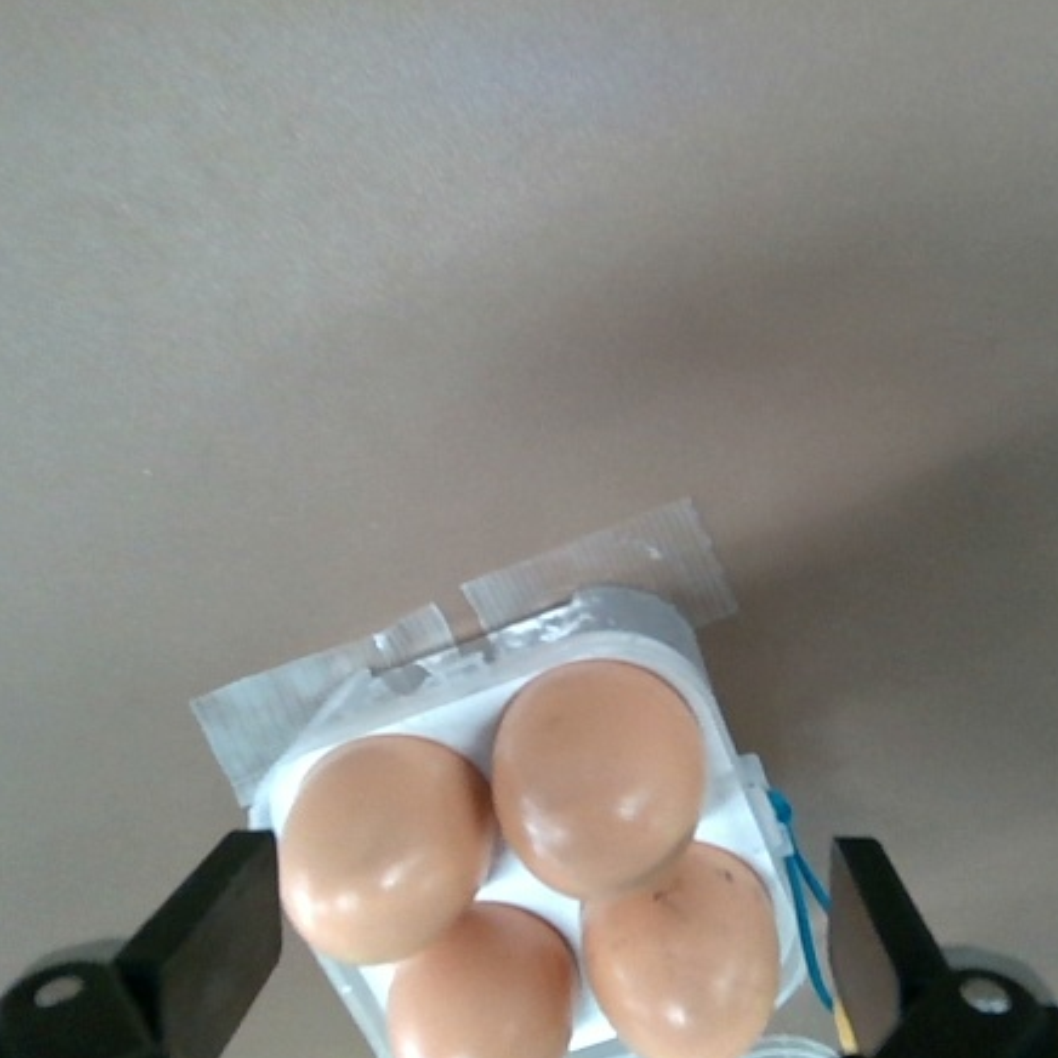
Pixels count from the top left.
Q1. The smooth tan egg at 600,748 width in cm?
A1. approximately 4.0 cm

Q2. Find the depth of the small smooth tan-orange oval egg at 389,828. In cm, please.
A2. approximately 17.9 cm

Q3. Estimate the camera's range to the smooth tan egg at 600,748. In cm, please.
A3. approximately 17.1 cm

